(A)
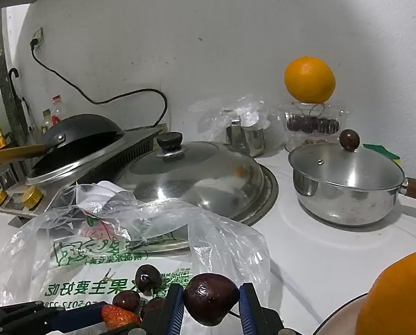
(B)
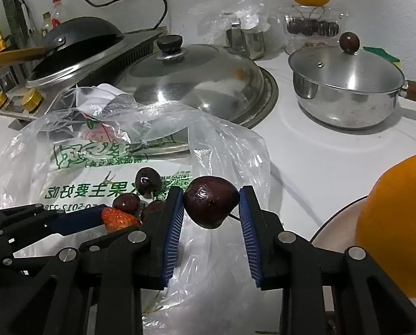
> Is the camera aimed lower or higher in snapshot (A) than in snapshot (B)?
Higher
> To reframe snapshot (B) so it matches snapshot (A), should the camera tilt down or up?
Up
